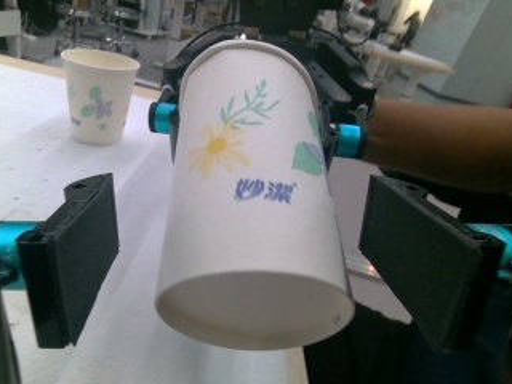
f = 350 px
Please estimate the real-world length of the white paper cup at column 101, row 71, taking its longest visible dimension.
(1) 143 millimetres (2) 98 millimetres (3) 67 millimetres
2

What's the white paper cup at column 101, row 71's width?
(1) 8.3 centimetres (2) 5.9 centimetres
2

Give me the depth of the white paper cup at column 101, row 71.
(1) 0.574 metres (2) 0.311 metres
2

